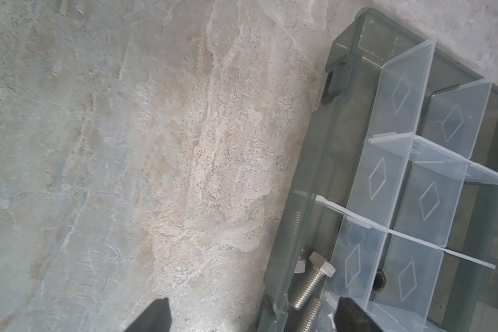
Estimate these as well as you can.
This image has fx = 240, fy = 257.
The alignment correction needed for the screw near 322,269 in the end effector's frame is 58 millimeters right and 81 millimeters down.
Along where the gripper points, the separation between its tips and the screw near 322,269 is 90 millimeters.
